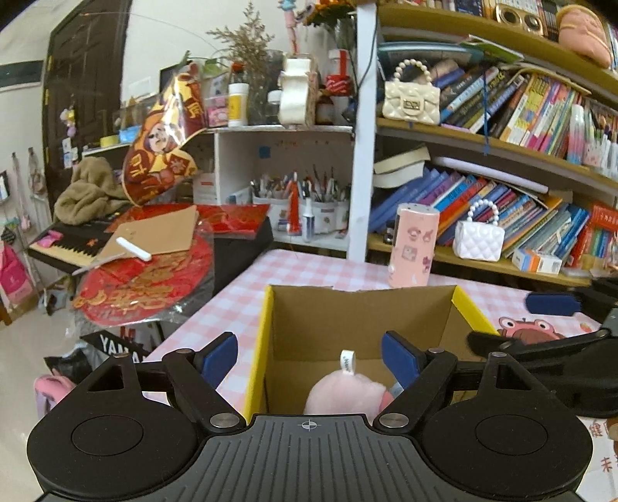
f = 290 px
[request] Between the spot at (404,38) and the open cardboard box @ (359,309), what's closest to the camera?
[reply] the open cardboard box @ (359,309)
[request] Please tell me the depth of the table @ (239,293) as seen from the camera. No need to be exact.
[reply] 516 millimetres
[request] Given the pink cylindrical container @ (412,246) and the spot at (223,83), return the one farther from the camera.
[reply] the spot at (223,83)
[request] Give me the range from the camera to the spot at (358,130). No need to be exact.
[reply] 548 millimetres
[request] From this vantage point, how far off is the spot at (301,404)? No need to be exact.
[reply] 304 millimetres
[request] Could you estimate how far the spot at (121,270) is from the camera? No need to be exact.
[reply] 531 millimetres
